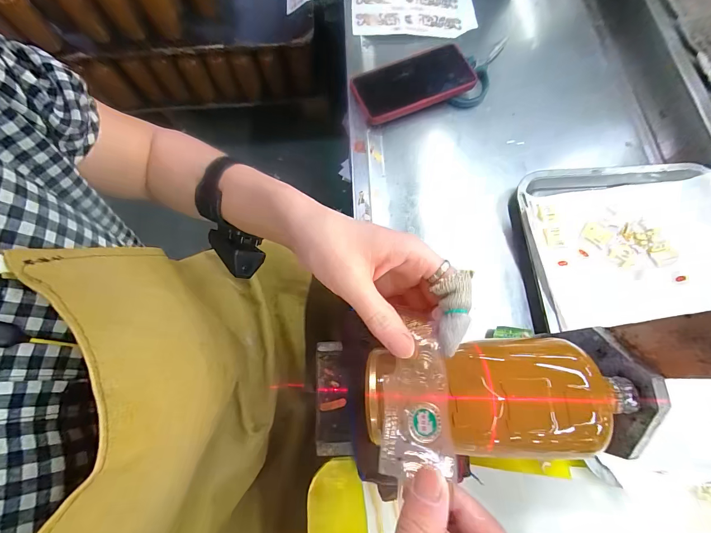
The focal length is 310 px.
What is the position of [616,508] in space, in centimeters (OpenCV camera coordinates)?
(25.4, 23.6, 30.4)

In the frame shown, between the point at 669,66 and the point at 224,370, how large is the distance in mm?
724

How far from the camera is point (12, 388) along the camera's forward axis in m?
0.150

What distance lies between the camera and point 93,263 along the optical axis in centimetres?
18.6

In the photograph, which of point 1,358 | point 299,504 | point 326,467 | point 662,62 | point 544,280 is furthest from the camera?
point 662,62

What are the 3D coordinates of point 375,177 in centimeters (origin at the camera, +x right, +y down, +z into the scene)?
(2.8, -12.0, 42.2)

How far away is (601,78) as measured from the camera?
1.612 feet

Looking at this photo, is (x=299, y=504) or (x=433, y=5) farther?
(x=433, y=5)

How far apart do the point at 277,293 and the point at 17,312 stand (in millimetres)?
335

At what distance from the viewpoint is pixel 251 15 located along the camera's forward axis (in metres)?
1.211

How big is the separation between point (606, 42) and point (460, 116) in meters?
0.374

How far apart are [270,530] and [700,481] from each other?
0.466 m

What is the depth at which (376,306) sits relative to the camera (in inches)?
7.81

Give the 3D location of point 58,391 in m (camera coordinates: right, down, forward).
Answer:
(-0.157, 0.066, 0.166)

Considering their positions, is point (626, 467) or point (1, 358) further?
point (626, 467)

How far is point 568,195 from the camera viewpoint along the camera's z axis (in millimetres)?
405

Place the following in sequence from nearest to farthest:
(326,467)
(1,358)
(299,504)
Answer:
1. (1,358)
2. (326,467)
3. (299,504)

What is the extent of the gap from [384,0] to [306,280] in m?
0.493

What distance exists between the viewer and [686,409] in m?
0.308

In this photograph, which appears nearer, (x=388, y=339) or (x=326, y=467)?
(x=388, y=339)

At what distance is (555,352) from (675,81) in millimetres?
524

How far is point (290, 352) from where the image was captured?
0.485 m

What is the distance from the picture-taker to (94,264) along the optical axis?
18.6cm
